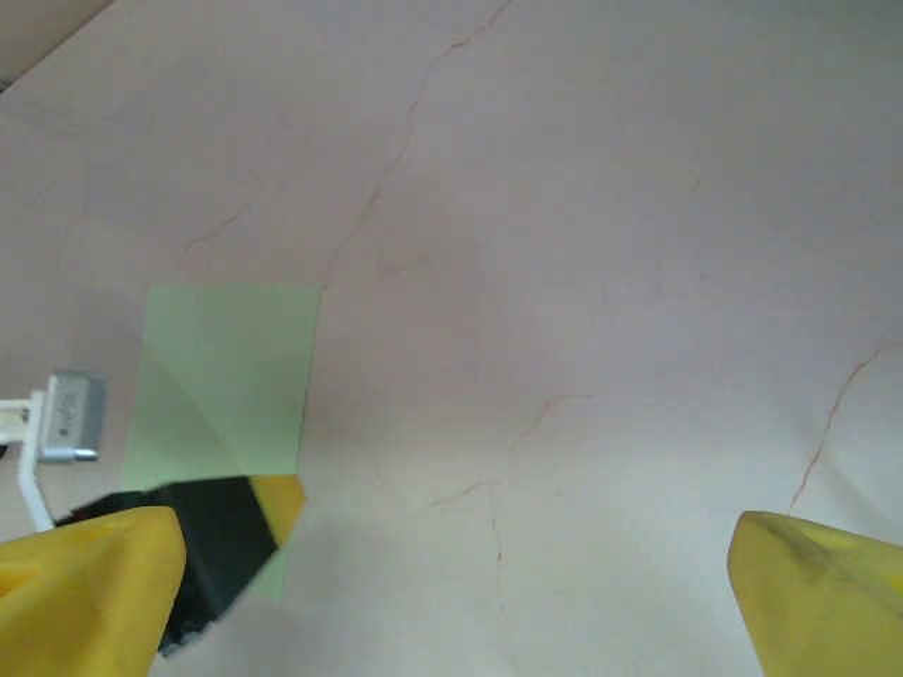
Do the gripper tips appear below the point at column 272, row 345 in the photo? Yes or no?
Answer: yes
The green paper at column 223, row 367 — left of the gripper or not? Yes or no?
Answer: yes
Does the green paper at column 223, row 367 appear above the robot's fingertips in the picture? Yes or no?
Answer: yes
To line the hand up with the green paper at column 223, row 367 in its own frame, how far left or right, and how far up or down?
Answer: 0.163 m left, then 0.121 m down
